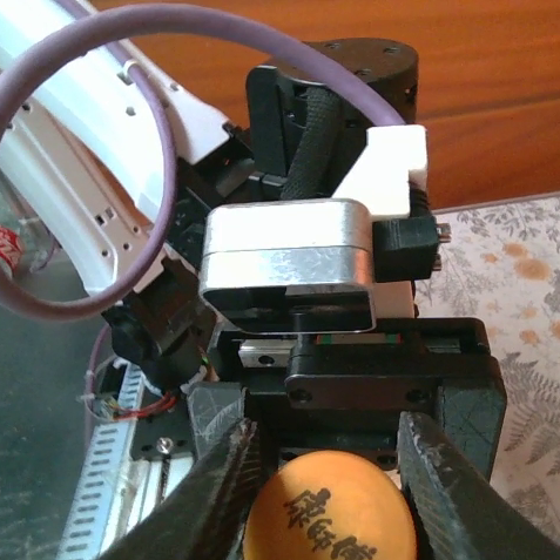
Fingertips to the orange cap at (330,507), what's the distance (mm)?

20mm

